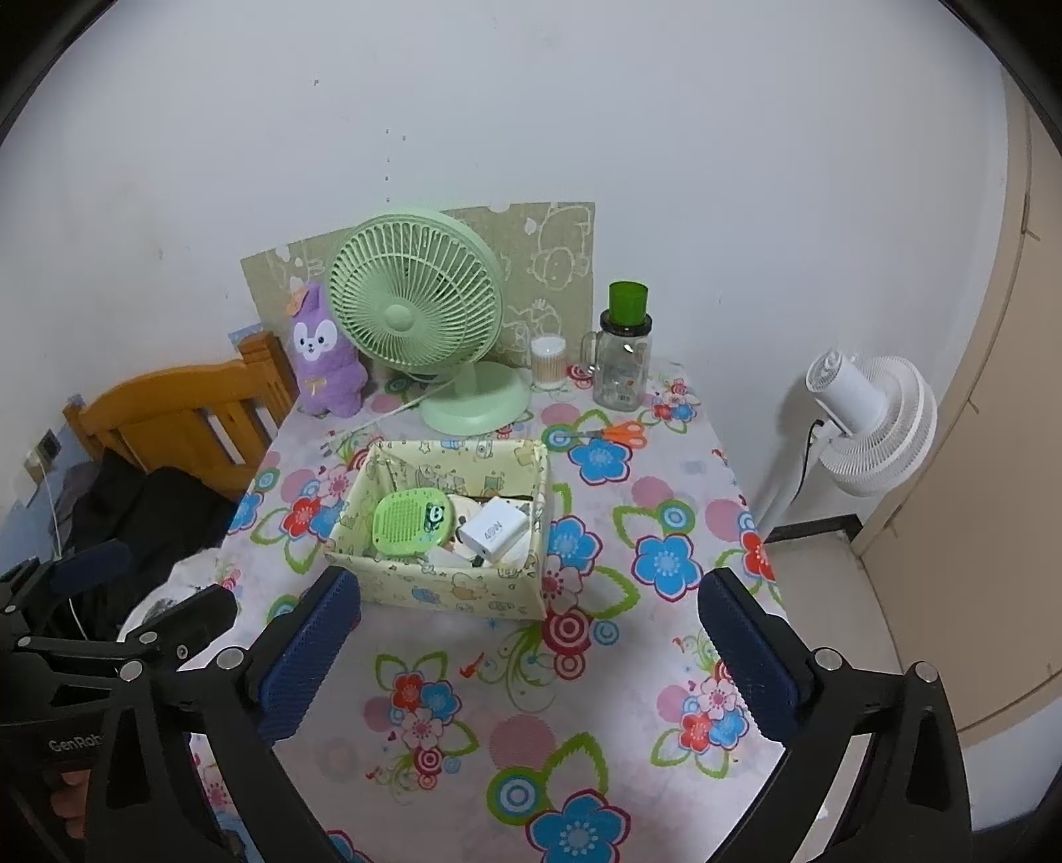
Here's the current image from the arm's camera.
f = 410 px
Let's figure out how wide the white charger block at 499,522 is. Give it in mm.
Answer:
62 mm
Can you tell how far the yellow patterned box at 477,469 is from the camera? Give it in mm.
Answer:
450 mm
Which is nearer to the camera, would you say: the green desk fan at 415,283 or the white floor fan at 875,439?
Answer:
The green desk fan
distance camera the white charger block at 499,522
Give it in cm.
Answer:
40.9 cm
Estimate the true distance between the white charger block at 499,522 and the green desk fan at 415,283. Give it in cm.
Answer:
26.2 cm
